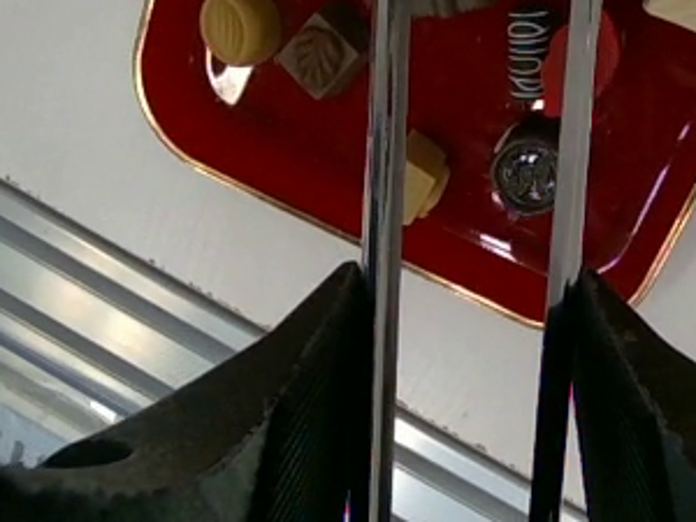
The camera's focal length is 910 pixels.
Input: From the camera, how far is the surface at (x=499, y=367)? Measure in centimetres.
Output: 30.1 cm
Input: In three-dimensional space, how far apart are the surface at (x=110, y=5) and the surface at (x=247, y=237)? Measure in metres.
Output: 0.086 m
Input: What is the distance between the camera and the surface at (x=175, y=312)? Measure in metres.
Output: 0.339 m
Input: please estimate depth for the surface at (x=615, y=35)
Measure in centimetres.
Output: 22.8 cm
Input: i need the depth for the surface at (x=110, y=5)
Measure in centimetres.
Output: 29.6 cm
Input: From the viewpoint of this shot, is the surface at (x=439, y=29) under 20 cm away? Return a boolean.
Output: False
